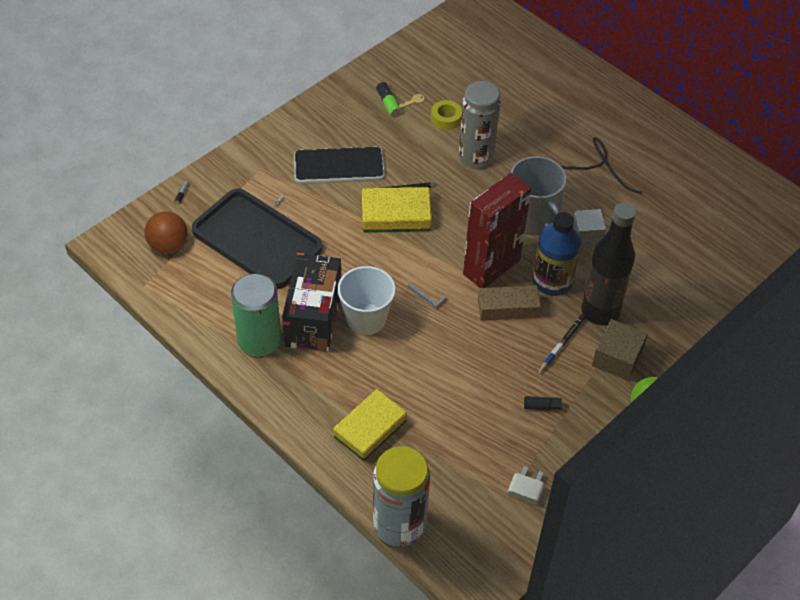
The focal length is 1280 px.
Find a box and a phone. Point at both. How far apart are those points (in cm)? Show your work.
Box: at (312, 302), depth ≈ 187.0 cm
Phone: at (338, 165), depth ≈ 213.2 cm
Difference in the image plane ≈ 22.9 cm
Depth difference = 213.2 - 187.0 = 26.2 cm
Straight-line distance = √(difference in the image plane² + depth difference²) = √(22.9² + 26.2²) = 34.8 cm
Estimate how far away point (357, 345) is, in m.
1.922
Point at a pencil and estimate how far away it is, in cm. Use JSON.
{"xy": [563, 341], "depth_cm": 192.4}
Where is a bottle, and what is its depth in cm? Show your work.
Position in the image: (610, 269)
Edge pixels: (592, 259), (631, 268)
Span in the image = √((631 - 592)² + (268 - 259)²) = 40 px
True span ≈ 5.7 cm
Depth = focal length × true span / span in the image = 1280 × 5.7 / 40 = 182.4 cm
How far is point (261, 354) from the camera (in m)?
1.898
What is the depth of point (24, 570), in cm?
262.1
